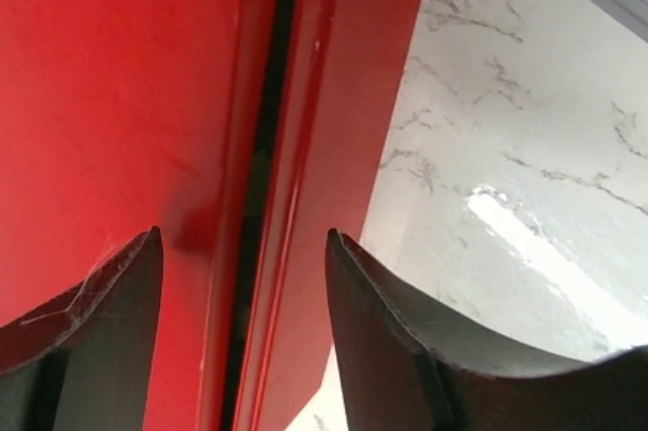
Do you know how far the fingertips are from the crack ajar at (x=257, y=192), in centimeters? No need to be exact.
2
